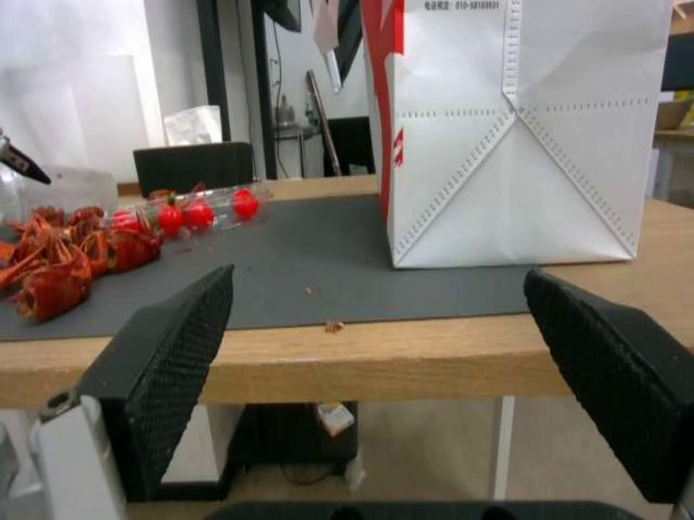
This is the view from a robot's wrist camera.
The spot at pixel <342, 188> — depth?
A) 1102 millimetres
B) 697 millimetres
B
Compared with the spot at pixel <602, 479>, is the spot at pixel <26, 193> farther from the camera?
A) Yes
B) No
B
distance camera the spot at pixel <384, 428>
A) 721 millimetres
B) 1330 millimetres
B
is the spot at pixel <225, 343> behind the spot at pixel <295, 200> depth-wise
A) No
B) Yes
A
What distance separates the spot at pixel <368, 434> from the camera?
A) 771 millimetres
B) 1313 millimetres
B
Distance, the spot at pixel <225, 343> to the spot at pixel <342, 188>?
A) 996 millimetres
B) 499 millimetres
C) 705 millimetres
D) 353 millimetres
B
